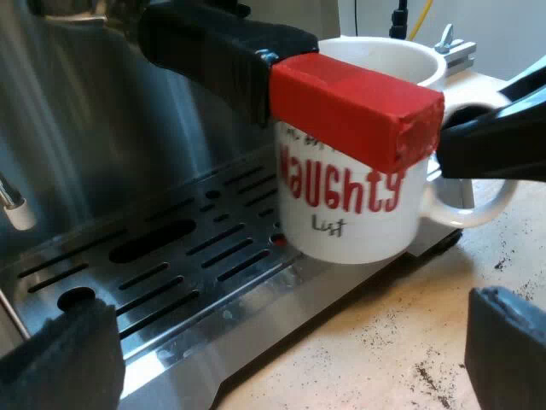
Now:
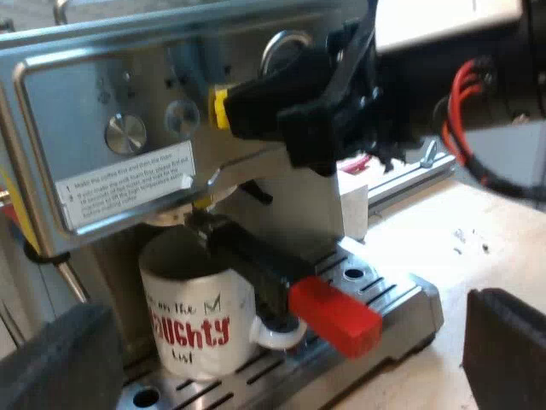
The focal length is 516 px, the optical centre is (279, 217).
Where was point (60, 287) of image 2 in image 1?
out of view
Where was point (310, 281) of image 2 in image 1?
[310, 58]
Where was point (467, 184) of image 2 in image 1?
[487, 74]
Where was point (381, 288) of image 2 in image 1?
hidden
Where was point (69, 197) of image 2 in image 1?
out of view
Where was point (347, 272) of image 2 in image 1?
hidden
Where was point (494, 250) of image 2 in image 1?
hidden
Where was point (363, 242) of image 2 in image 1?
hidden
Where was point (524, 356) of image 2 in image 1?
on the gripper
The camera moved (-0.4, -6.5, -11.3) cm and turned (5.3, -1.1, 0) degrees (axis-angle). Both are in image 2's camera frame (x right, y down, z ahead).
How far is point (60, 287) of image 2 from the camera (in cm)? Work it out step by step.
In image 1: out of view, so can't triangulate
Estimated depth ≈ 39.2 cm
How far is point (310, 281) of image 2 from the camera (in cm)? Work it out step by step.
In image 1: (310, 58)
Lens distortion: small
With the camera's turn undone = (310, 58) rotated by (-5.3, 1.1, 0) degrees = (319, 109)
Parallax in y = 109 − 281 = -172 px
Pixels from centre = 109 − 217 = -108 px
Depth = (focal length × move down − pixels from centre × move ahead) / parallax = (516 × (-6.5) − (-108) × (-11.3)) / (-172) = (-3354 − 1220.4) / (-172) = -4574.4 / (-172) = 26.6 cm
